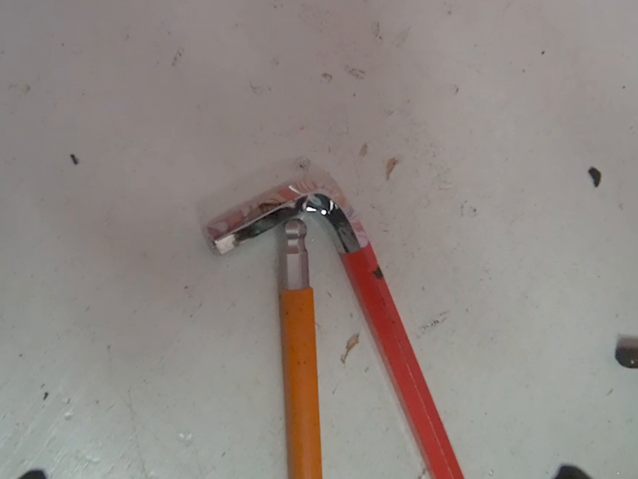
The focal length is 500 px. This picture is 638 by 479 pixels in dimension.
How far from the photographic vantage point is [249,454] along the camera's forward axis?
17.0 cm

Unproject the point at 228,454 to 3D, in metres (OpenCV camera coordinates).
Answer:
(-0.031, 0.067, 0.167)

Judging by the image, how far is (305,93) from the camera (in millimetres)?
174

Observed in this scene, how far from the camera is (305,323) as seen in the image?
166mm

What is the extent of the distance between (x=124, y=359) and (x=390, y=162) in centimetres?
11.3

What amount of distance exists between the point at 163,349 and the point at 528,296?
0.147 m

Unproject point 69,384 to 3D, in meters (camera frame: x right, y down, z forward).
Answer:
(-0.076, 0.041, 0.149)

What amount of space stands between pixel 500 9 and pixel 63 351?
7.93 inches

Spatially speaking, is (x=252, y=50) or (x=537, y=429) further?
(x=537, y=429)

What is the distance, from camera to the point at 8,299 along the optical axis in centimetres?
14.3

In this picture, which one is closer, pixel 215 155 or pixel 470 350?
pixel 215 155

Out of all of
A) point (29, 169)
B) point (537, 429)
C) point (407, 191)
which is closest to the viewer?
point (29, 169)

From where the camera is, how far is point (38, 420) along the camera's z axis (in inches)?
5.77

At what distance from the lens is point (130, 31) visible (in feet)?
0.502

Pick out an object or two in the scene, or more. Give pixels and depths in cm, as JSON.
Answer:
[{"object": "red hex key", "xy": [418, 398], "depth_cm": 18.2}, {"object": "orange hex key", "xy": [306, 437], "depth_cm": 16.7}]

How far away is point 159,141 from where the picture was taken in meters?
0.157

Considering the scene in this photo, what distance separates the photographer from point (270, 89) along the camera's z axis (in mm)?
170

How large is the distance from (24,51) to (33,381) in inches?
3.64
